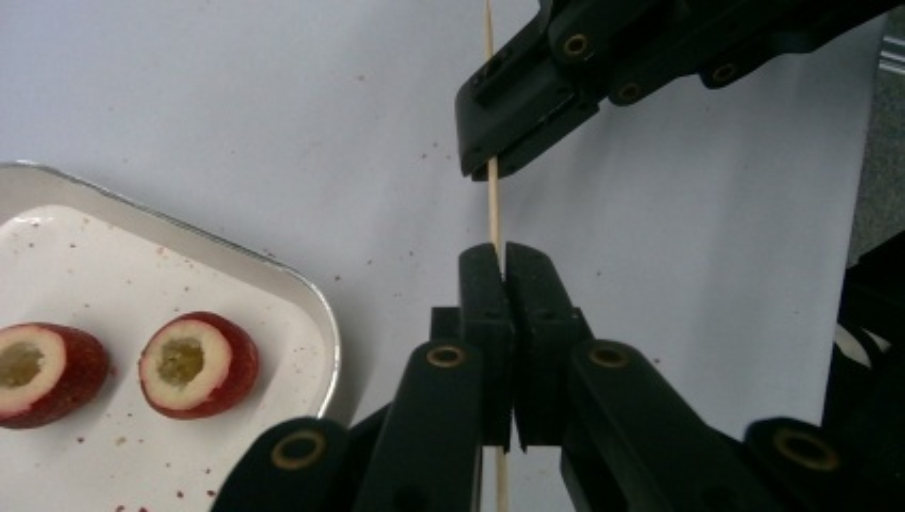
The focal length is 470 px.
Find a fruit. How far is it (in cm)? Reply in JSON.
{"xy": [199, 355], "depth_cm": 13.5}
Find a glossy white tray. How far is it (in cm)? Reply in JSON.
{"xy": [107, 267], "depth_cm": 15.9}
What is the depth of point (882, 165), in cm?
81.9
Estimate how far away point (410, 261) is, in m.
0.160
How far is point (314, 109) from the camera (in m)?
0.180
